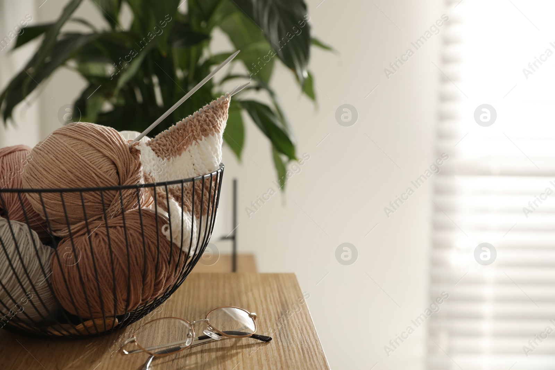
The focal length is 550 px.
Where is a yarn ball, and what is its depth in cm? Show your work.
Pixel: (115, 266)
Edge pixels: (55, 293), (169, 242)
Apparent size = √((169 - 55)² + (293 - 242)²) = 125 px
Real size ≈ 10.5 cm
Depth = focal length × real size / apparent size = 550 × 10.5 / 125 = 46.2 cm
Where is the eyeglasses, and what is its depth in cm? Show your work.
Pixel: (184, 332)
Edge pixels: (122, 345), (255, 321)
Apparent size = √((255 - 122)² + (345 - 321)²) = 135 px
Real size ≈ 13.2 cm
Depth = focal length × real size / apparent size = 550 × 13.2 / 135 = 53.8 cm
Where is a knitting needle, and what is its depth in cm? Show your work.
Pixel: (185, 97)
Edge pixels: (129, 146), (239, 50)
Apparent size = √((239 - 129)² + (146 - 50)²) = 146 px
Real size ≈ 13.4 cm
Depth = focal length × real size / apparent size = 550 × 13.4 / 146 = 50.5 cm
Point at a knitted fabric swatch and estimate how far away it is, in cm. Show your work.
Pixel: (186, 163)
Edge pixels: (173, 241), (199, 109)
Apparent size = √((199 - 173)² + (241 - 109)²) = 135 px
Real size ≈ 12.2 cm
Depth = focal length × real size / apparent size = 550 × 12.2 / 135 = 49.7 cm
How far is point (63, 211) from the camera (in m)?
0.459
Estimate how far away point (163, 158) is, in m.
0.492
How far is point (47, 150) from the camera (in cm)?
46.8
